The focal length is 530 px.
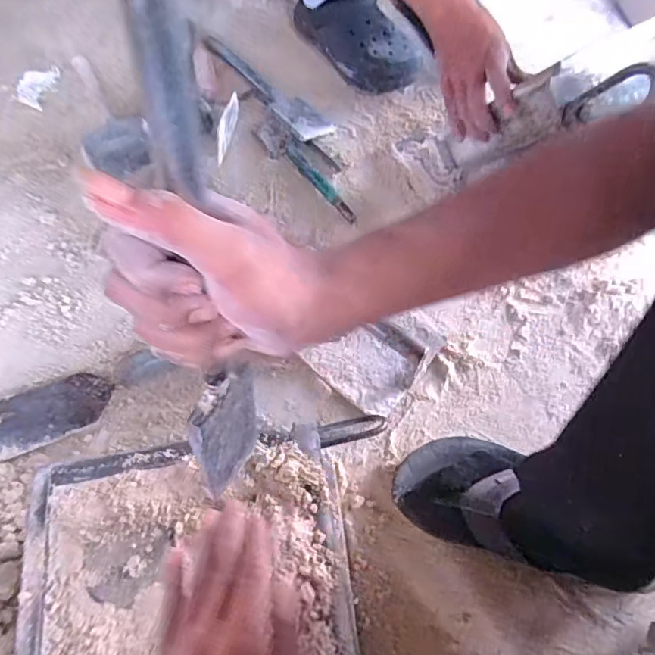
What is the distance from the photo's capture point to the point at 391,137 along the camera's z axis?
0.800 m

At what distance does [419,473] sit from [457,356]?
16.2 centimetres

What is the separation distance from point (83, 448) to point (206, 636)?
0.335 meters

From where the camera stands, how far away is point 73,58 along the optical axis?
0.849 m

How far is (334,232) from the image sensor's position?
0.718 metres

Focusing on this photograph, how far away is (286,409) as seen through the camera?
58.9cm

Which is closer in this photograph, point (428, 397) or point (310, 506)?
point (310, 506)

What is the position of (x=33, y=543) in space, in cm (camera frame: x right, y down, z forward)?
(-22.7, 16.7, 41.0)

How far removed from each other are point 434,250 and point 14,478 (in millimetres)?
499

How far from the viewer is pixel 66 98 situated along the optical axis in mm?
826

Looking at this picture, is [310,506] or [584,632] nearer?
[310,506]

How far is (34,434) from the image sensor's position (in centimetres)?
56.1

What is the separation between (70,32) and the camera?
2.873ft

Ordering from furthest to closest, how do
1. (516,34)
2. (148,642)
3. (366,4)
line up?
(516,34) → (366,4) → (148,642)

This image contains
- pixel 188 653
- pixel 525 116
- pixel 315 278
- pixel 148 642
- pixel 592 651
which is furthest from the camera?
pixel 525 116

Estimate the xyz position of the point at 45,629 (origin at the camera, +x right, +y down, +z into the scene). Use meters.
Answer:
(-0.204, 0.219, 0.384)

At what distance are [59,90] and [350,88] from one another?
0.460 metres

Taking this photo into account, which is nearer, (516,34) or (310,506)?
(310,506)

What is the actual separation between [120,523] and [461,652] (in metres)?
0.332

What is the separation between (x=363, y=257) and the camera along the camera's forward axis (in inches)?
10.27

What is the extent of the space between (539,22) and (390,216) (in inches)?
21.60

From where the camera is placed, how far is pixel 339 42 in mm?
804

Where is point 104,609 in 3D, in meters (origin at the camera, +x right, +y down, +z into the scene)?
(-0.164, 0.208, 0.391)
